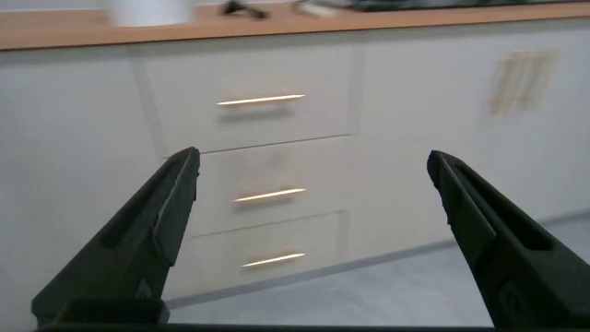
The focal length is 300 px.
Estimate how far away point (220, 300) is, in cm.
91.8
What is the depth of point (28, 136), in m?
0.540
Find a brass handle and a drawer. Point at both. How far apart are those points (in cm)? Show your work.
Brass handle: pixel (279, 98), depth ~ 63.0 cm
Drawer: pixel (204, 73), depth ~ 57.3 cm
Difference across the image ~ 14.6 cm
Depth difference = 63.0 - 57.3 = 5.7 cm
Straight-line distance = sqrt(difference across the image**2 + depth difference**2) = sqrt(14.6**2 + 5.7**2) = 15.7 cm
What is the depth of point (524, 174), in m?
1.069
